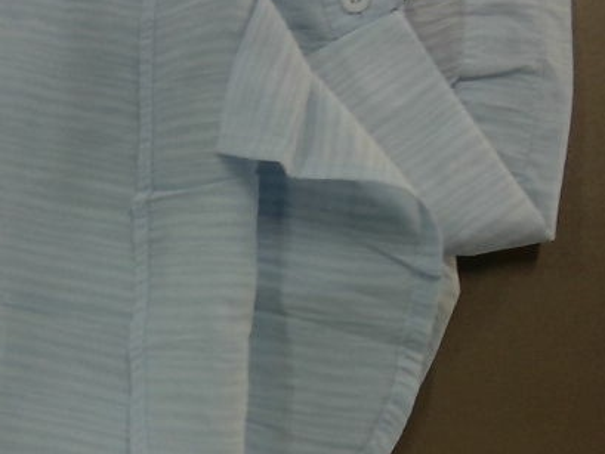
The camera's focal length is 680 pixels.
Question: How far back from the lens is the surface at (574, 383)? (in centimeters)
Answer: roughly 24.9 centimeters

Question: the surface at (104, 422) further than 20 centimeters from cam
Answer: yes

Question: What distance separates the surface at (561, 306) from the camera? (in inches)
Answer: roughly 10.0 inches

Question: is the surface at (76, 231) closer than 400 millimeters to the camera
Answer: yes

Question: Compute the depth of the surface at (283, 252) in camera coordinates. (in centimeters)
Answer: roughly 26.0 centimeters

